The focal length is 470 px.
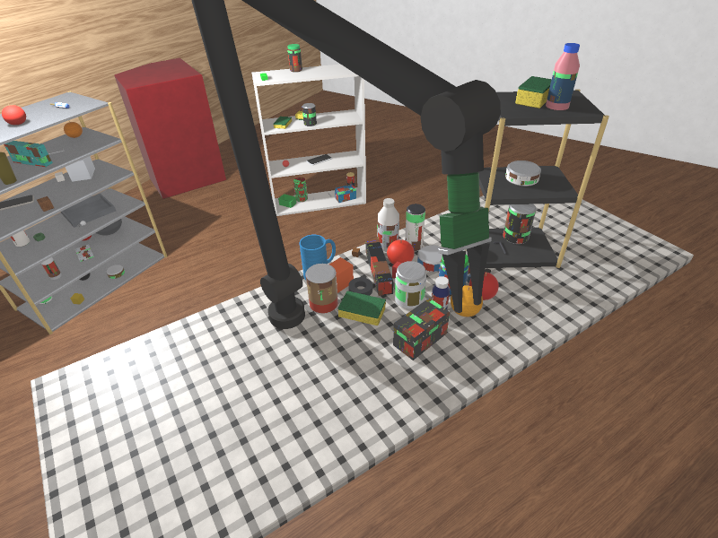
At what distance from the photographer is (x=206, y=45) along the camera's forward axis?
0.80 metres

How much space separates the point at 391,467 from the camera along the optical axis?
5.474ft

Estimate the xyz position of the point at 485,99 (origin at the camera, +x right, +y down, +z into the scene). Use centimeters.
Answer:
(15.2, -20.5, 56.4)

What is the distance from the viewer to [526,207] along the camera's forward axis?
1.30m

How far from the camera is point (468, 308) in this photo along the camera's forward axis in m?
1.11

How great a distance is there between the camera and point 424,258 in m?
1.28

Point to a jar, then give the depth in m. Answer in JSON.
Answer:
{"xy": [410, 284], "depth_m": 1.128}

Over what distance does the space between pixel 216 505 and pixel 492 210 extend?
1.16m

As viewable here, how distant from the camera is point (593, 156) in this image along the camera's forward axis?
1.08 metres

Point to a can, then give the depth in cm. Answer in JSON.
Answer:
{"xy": [322, 288], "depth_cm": 112.1}

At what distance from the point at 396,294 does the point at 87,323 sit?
70.53 inches

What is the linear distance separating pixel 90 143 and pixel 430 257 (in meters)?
1.80

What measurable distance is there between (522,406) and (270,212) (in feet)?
4.51

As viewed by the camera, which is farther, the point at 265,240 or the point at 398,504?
the point at 398,504

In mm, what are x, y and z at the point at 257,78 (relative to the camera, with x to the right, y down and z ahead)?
(-545, -1021, 2497)

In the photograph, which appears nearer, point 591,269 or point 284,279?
point 284,279

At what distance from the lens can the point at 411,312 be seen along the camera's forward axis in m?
1.07

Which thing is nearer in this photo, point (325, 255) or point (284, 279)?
point (284, 279)

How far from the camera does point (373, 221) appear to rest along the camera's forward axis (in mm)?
2887

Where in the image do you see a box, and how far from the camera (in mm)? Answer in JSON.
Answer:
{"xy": [379, 267], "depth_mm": 1244}
